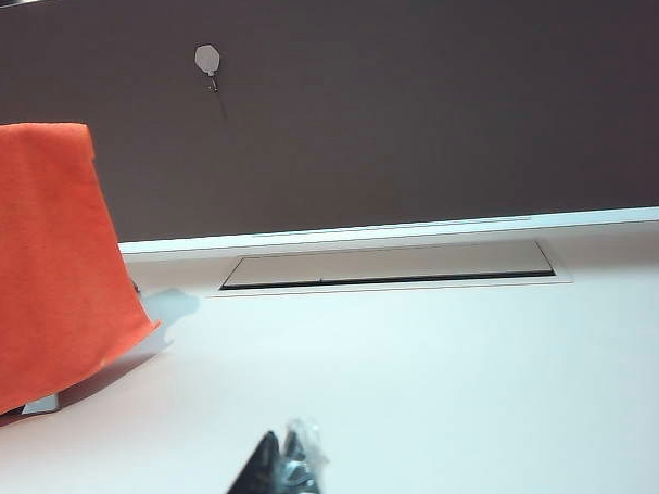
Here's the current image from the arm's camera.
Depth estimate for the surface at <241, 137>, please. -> Its depth is about 24.7 inches.
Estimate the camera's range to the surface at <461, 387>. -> Depth: 14.5 inches.
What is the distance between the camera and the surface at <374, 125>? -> Its depth is about 23.5 inches.
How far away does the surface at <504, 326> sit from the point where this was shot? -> About 17.2 inches.
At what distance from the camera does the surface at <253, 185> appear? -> It's roughly 25.6 inches from the lens.
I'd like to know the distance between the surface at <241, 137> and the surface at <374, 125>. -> 6.6 inches or so.
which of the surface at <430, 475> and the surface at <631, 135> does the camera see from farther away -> The surface at <631, 135>, by depth.
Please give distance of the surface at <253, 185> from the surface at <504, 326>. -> The distance is about 14.4 inches.
